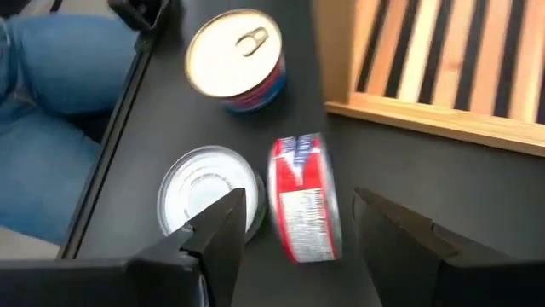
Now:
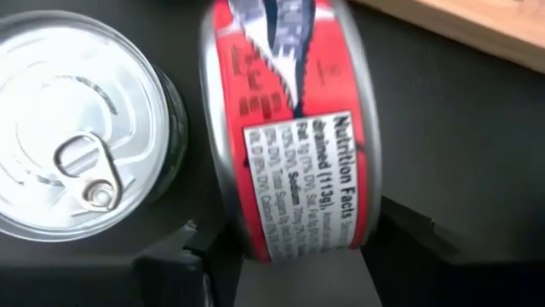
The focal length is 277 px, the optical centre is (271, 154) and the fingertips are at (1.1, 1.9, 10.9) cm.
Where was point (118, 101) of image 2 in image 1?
[233, 184]
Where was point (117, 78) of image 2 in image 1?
[236, 175]
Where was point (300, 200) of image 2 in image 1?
[302, 222]
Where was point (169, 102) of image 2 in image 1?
[257, 184]
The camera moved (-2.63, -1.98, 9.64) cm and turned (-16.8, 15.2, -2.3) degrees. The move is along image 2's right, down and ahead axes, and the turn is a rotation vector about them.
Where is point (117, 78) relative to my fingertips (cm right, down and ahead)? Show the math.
Match in image 1: (236, 175)
Lens distortion: small
Without the rotation = (236, 175) rotated by (16.8, -15.2, 2.3) degrees = (155, 88)
Disparity in x = 155 − 117 = 38 px
Pixels from centre = 155 − 271 = -116 px
Depth = (focal length × move right − pixels from centre × move ahead) ÷ disparity = (277 × (-2.63) − (-116) × 9.64) ÷ 38 = (-728.51 − (-1118.24)) ÷ 38 = 389.73 ÷ 38 = 10.3 cm
Right of the camera = (x − centre x) × depth ÷ focal length = (117 − 271) × 10.3 ÷ 277 = -5.7 cm
Down from the camera = (y − centre y) × depth ÷ focal length = (78 − 154) × 10.3 ÷ 277 = -2.8 cm
Offset = (right, down, depth) − fingertips = (-5.7, -2.8, 10.3) − (1.1, 1.9, 10.9) = (-6.8, -4.7, -0.6) cm
Is that point where the fingertips would close? no
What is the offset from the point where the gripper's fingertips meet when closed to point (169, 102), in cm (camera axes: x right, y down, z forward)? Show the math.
Match in image 1: (257, 184)
Lens distortion: small, but the shift is too small to rely on once the turn is undone
Depth ≈ 10.5 cm
Right of the camera = (x − centre x) × depth ÷ focal length = (169 − 271) × 10.5 ÷ 277 = -3.9 cm
Down from the camera = (y − centre y) × depth ÷ focal length = (102 − 154) × 10.5 ÷ 277 = -2.0 cm
Offset = (right, down, depth) − fingertips = (-3.9, -2.0, 10.5) − (1.1, 1.9, 10.9) = (-5.0, -3.9, -0.4) cm
Is that point where the fingertips would close? no
